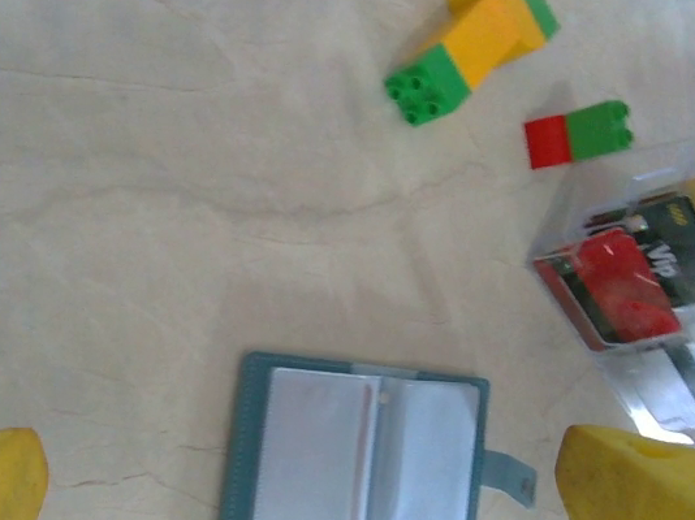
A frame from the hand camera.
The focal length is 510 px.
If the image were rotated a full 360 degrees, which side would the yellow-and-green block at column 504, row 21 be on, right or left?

right

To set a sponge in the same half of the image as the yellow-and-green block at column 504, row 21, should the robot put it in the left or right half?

right

